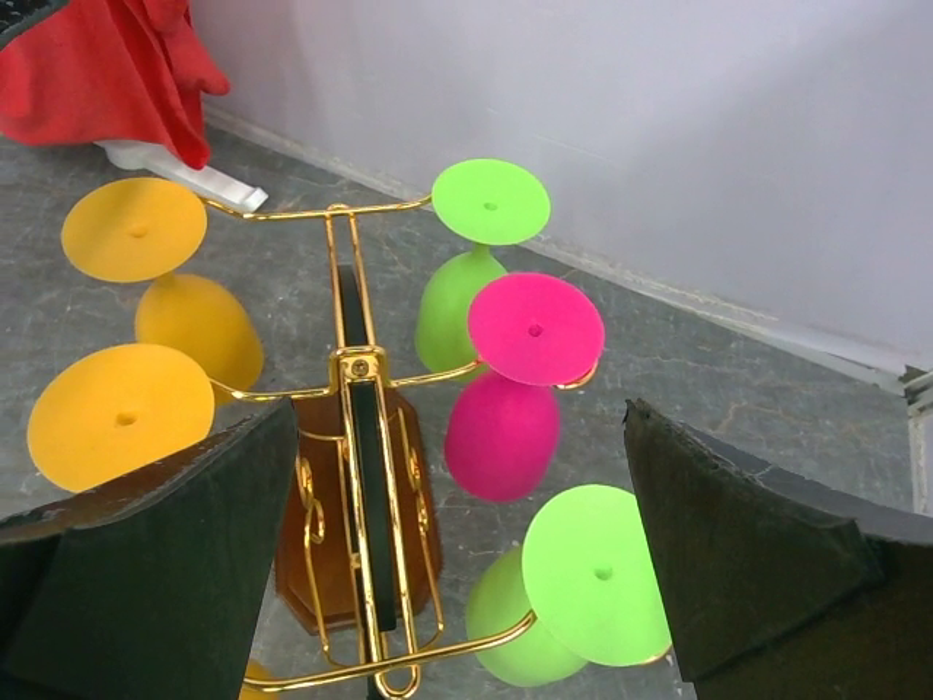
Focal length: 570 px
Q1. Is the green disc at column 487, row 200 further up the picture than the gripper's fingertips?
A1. Yes.

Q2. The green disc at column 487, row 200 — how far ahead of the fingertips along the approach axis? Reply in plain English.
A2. Along where the gripper points, the separation between its tips and the green disc at column 487, row 200 is 22.4 centimetres.

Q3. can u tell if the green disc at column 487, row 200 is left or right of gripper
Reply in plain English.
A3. Relative to my fingers, the green disc at column 487, row 200 is on my right.

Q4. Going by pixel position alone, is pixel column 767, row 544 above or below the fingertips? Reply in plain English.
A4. Pixel column 767, row 544 appears below the fingertips in the photo.

